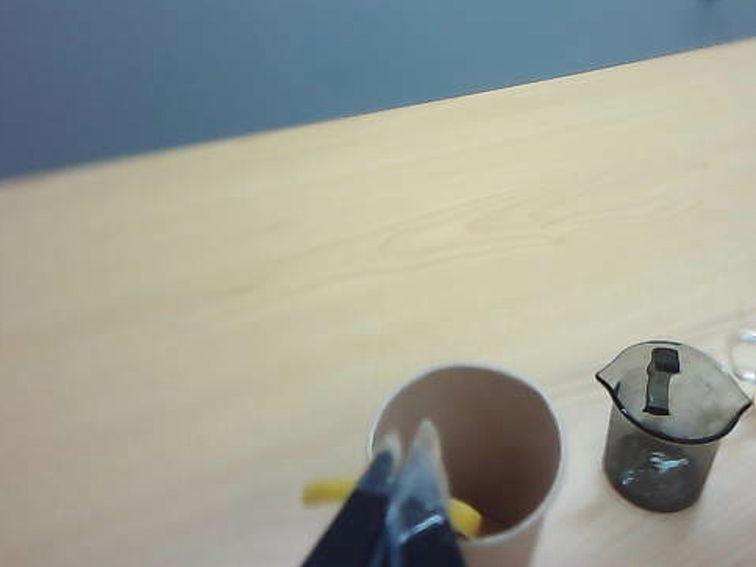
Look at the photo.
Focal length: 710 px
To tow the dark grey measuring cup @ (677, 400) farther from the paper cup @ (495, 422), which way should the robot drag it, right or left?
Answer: right
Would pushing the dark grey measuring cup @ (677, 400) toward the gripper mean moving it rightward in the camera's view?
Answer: no
